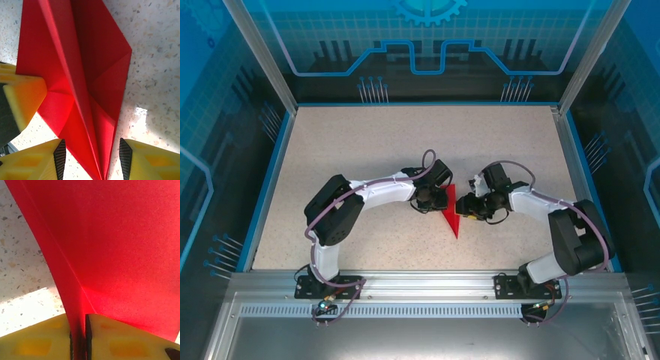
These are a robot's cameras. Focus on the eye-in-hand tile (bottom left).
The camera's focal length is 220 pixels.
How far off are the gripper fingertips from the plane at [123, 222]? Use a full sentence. Distance from the claw tips to the plane at [123, 222] is estimated at 4.7 centimeters.
